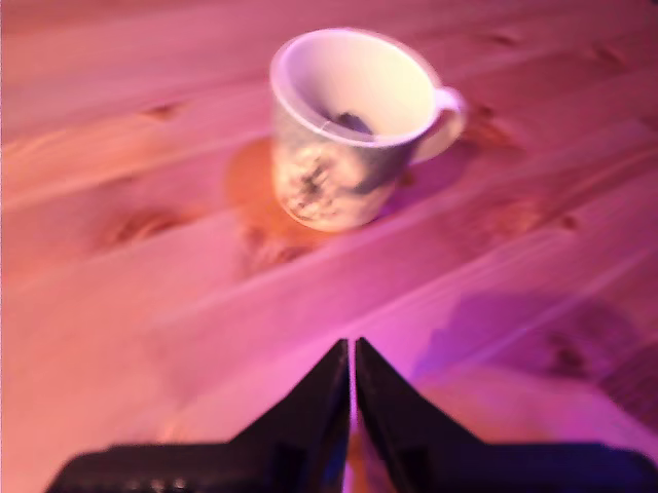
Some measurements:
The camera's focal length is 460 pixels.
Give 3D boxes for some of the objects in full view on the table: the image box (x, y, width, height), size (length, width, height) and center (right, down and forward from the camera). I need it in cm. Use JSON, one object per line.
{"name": "white mug", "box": [270, 28, 196, 203], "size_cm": [9.3, 8.4, 8.0], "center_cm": [1.4, -6.3, 26.6]}

